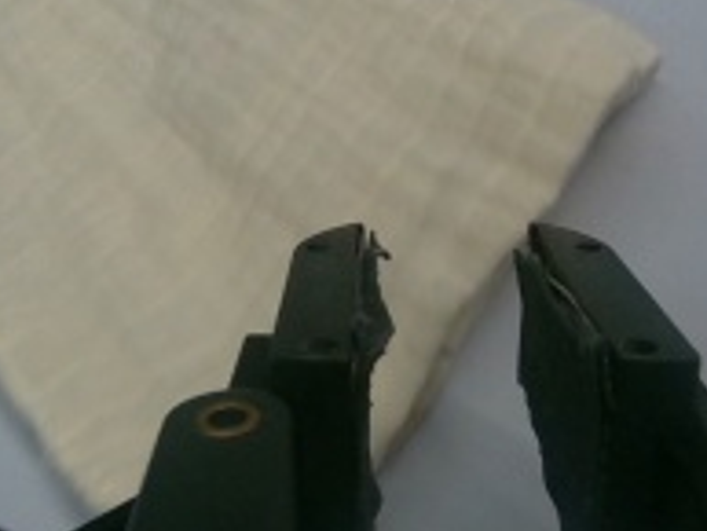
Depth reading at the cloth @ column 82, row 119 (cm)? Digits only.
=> 18
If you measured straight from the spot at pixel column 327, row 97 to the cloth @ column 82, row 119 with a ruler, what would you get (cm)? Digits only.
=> 6
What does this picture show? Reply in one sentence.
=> A dark robotic gripper is positioned above a cream-coloured cloth lying on a pale surface.
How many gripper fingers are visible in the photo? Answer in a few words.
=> Two fingers
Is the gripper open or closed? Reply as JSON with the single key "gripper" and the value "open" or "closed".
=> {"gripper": "open"}
